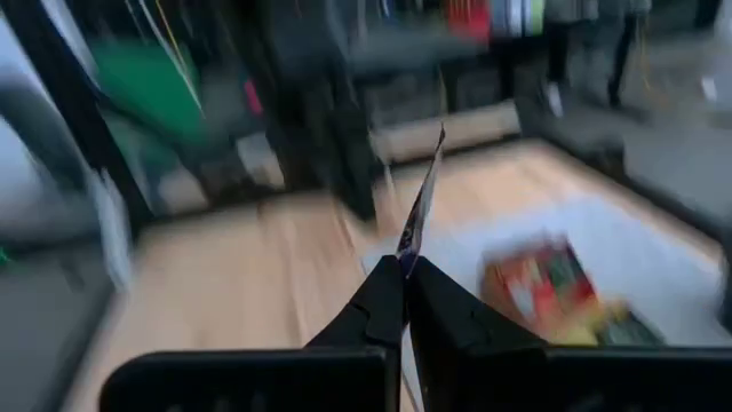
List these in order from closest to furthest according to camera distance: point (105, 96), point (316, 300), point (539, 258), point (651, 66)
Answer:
point (539, 258), point (316, 300), point (105, 96), point (651, 66)

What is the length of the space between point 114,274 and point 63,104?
0.236 meters

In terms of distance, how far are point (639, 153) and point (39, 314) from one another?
113.26 inches

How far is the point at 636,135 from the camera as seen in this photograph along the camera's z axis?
8.393 feet

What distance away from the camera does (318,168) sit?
0.806 ft

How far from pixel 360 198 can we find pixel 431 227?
11.94 inches

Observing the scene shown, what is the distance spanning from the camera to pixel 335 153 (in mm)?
251

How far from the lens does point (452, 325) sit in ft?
0.212

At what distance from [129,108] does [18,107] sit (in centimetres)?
158.0

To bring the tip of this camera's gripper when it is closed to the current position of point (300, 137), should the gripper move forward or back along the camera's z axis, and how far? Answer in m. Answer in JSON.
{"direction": "forward", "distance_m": 0.136}

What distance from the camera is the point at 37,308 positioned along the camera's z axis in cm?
47.9

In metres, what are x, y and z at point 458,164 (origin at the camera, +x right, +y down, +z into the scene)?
(0.161, -0.079, 0.690)

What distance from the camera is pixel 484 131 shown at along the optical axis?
2.533 feet

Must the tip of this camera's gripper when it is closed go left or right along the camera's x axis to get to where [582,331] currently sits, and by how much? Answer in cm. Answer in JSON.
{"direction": "right", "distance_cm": 16.7}

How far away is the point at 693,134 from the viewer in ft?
8.061

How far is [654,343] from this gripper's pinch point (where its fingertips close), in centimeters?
27.2

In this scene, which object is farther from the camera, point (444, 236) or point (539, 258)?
point (444, 236)

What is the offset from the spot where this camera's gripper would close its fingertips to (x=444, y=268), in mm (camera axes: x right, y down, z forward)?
(79, 58, 348)

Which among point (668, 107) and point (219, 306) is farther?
point (668, 107)

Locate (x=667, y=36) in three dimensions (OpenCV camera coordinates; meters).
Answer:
(3.309, -1.906, 4.093)

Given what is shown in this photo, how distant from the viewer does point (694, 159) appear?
7.148 feet

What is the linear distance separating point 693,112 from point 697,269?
3.184 metres

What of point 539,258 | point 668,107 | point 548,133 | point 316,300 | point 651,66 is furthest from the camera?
point 651,66

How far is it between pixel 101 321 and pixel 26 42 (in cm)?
34.8

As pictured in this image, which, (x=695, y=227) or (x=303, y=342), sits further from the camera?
(x=695, y=227)

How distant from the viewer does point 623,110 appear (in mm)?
2935

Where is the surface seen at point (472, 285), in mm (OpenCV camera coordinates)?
(117, 92, 428)
